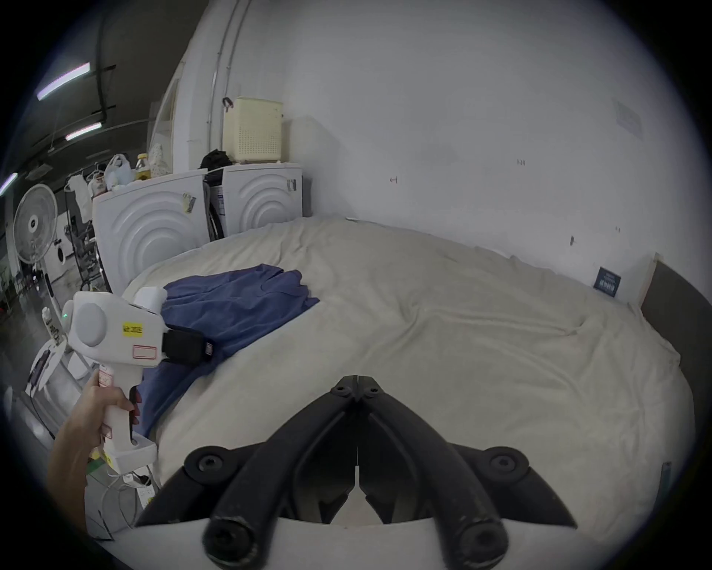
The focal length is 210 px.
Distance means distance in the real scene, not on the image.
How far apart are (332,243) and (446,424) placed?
2.123ft

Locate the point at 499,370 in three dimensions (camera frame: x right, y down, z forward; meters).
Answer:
(0.222, 0.132, 0.260)

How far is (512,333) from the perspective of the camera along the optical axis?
1.077ft

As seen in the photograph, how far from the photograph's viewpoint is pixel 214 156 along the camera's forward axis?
3.098 ft

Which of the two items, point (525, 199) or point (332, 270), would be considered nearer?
point (332, 270)

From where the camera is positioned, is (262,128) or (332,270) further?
(262,128)

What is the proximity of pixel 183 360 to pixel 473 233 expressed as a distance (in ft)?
3.74

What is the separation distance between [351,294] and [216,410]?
1.030ft

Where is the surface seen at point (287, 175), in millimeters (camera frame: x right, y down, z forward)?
(-417, -668, 1134)

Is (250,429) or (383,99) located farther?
(383,99)

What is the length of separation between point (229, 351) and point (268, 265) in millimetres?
292

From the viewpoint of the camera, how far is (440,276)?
53.4 centimetres

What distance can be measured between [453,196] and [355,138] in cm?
67.3

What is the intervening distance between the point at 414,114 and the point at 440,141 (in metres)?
0.21

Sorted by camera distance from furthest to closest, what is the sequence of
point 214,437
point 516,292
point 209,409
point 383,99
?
point 383,99
point 516,292
point 209,409
point 214,437

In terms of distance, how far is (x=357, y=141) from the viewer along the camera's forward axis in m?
1.07

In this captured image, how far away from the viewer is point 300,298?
392 mm

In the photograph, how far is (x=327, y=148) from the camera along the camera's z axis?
1201 mm

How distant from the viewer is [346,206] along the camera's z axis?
50.77 inches

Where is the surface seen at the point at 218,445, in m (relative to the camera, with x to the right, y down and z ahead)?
(-0.151, 0.177, 0.155)

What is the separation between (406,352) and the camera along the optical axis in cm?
29.6

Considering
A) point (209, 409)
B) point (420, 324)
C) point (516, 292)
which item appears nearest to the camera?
point (209, 409)

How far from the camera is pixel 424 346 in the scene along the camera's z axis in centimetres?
30.9
